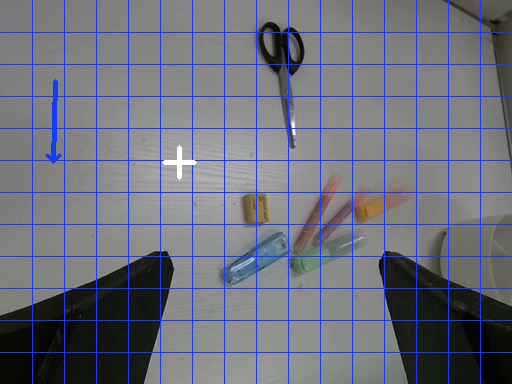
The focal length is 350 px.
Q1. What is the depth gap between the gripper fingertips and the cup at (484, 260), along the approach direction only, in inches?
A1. 6.9

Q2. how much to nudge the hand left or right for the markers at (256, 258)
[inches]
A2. left: 1.2

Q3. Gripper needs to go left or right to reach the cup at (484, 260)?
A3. right

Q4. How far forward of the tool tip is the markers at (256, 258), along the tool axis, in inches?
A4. 4.8

